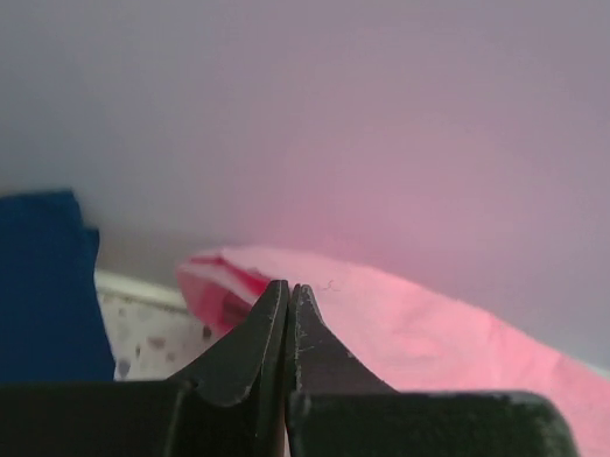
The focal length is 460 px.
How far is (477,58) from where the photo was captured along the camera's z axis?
0.994 feet

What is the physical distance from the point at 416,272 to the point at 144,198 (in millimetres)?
303

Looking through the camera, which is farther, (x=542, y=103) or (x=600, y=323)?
(x=600, y=323)

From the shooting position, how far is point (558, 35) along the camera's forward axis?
0.955 feet

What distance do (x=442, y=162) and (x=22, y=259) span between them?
1.215ft

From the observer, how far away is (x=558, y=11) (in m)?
0.280

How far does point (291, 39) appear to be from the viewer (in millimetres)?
292

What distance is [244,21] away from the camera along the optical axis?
282 mm

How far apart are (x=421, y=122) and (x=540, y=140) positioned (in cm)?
10.3

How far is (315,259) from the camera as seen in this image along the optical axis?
490mm

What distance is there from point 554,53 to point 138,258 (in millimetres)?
428

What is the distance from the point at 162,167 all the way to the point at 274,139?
0.332 ft

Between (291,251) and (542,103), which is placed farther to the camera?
(291,251)

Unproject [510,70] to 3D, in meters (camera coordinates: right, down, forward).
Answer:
(0.144, -0.111, 0.310)

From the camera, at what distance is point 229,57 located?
30.2 centimetres

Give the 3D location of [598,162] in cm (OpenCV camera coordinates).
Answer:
(25.4, -5.7, 38.2)

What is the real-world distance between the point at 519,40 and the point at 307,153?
173 millimetres

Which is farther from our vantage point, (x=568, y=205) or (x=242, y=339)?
(x=568, y=205)

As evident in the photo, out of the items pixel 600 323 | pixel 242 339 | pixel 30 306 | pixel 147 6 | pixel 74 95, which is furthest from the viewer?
pixel 600 323

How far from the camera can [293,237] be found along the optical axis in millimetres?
463

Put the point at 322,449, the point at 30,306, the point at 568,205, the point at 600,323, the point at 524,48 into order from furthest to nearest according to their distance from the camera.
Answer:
the point at 600,323 → the point at 568,205 → the point at 30,306 → the point at 524,48 → the point at 322,449

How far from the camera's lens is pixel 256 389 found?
7.1cm

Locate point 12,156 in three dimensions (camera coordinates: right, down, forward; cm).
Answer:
(-24.1, -5.9, 37.5)
